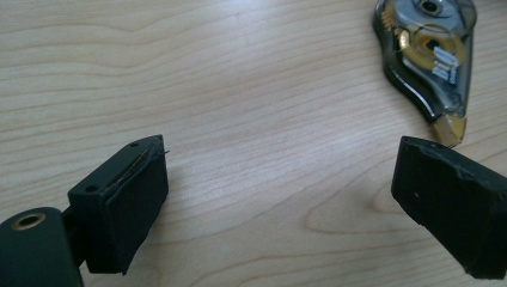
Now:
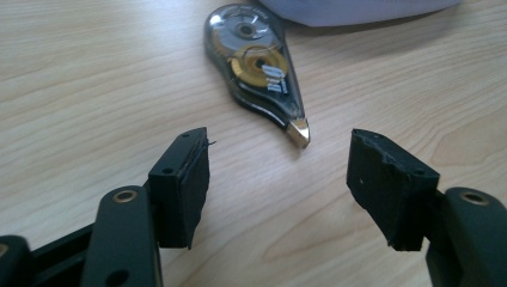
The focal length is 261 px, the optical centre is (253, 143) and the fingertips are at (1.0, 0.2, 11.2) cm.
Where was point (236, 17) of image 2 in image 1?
out of view
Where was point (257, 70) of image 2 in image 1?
[427, 50]
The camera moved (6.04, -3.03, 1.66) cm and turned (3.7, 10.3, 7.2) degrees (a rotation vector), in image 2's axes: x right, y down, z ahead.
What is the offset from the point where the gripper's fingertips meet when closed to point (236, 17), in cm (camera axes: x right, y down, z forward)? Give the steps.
Same point in image 1: out of view, so can't triangulate
Depth ~ 16.2 cm
Right of the camera = (x - centre x) * depth / focal length = (236 - 253) * 16.2 / 261 = -1.1 cm
Down from the camera = (y - centre y) * depth / focal length = (17 - 143) * 16.2 / 261 = -7.8 cm
Offset = (right, down, depth) - fingertips = (-1.1, -7.8, 16.2) - (1.0, 0.2, 11.2) = (-2.1, -8.0, 5.0) cm
Between the fingers? no
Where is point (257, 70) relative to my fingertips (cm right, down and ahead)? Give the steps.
Same point in image 1: (427, 50)
Lens distortion: small
Corrected for the turn = (427, 50) rotated by (-3.7, -10.3, -7.2) degrees = (353, 60)
Parallax in x = 353 - 257 = 96 px
Pixels from centre = 353 - 253 = 100 px
Depth = (focal length * move right - pixels from centre * move ahead) / parallax = (261 * 6.04 - 100 * 1.66) / 96 = (1576.44 - 166) / 96 = 1410.44 / 96 = 14.7 cm
Right of the camera = (x - centre x) * depth / focal length = (257 - 253) * 14.7 / 261 = 0.2 cm
Down from the camera = (y - centre y) * depth / focal length = (70 - 143) * 14.7 / 261 = -4.1 cm
Offset = (right, down, depth) - fingertips = (0.2, -4.1, 14.7) - (1.0, 0.2, 11.2) = (-0.8, -4.3, 3.5) cm
Between the fingers? no
